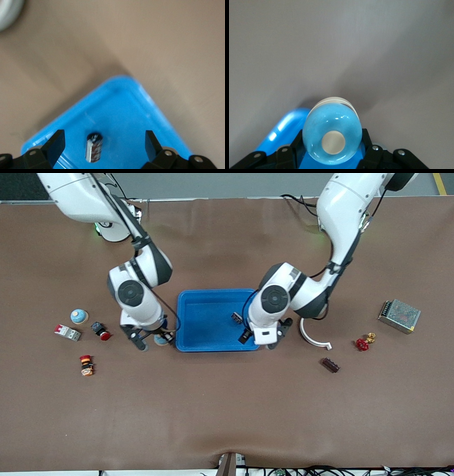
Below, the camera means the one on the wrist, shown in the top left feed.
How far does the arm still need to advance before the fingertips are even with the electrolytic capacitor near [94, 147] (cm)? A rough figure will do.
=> 9 centimeters
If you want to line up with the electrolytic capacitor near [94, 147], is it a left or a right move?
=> Left
